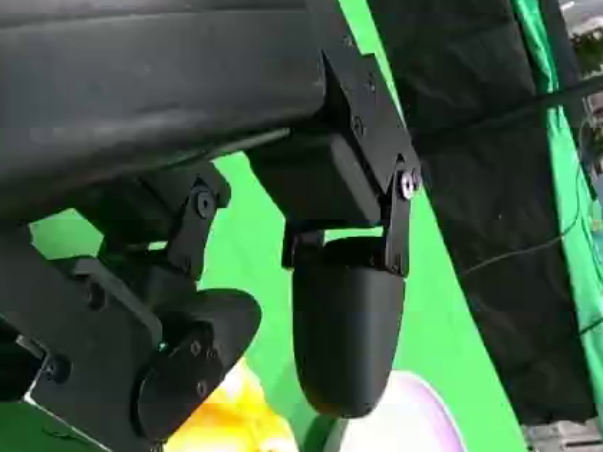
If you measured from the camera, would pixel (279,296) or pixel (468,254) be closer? Pixel (279,296) is closer to the camera.
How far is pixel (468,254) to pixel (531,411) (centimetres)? That's roughly 34.5 cm.
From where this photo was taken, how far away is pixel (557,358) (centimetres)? It's about 99.2 cm away.
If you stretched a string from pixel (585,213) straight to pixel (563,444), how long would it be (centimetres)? Roughly 45.4 cm.
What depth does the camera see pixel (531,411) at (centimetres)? Somewhere near 104.6 cm.
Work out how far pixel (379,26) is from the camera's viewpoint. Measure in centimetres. 91.7 cm or so.
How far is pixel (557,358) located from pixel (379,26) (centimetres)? Estimated: 66.1 cm.
